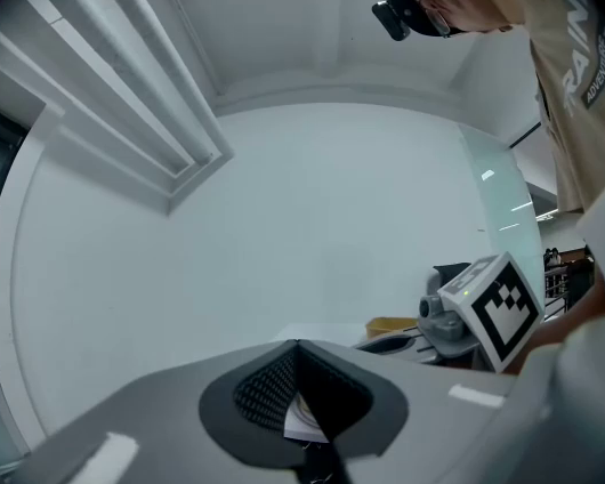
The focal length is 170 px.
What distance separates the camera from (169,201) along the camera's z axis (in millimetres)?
1134

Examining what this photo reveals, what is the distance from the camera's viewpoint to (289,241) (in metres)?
1.02

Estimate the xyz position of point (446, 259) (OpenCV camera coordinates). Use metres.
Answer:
(0.956, 0.098, 0.943)

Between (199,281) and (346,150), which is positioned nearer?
(199,281)

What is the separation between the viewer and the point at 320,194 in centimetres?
107.1

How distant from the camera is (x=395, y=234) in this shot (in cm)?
99.4

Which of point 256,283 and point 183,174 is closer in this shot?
point 256,283

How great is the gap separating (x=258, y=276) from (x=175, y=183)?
1037mm

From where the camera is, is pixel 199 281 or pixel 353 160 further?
pixel 353 160

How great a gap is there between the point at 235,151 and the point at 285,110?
552 millimetres

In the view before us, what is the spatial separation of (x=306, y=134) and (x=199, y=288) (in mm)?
1312

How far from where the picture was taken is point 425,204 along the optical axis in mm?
1028

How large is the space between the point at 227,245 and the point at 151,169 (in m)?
0.81

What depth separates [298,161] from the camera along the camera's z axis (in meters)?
1.13

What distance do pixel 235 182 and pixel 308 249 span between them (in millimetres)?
689

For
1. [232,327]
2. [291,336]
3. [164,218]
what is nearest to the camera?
[291,336]

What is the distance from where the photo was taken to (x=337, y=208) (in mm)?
1046

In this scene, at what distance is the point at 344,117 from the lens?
1.22m

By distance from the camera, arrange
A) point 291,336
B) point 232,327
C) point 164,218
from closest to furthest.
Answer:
1. point 291,336
2. point 232,327
3. point 164,218

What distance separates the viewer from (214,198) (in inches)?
43.77

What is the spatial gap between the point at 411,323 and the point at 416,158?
126.6 cm

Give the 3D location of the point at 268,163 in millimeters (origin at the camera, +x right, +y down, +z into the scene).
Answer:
(-231, -546, 1144)

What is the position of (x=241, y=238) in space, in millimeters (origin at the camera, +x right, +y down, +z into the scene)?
(-379, -28, 1038)
